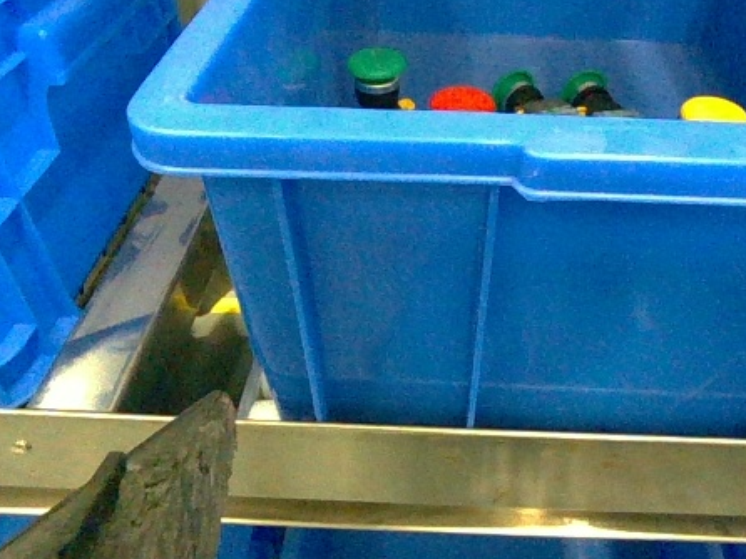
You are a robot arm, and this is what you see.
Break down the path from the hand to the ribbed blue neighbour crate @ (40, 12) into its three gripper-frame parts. Left: 19.7cm, up: 2.0cm and forward: 25.6cm
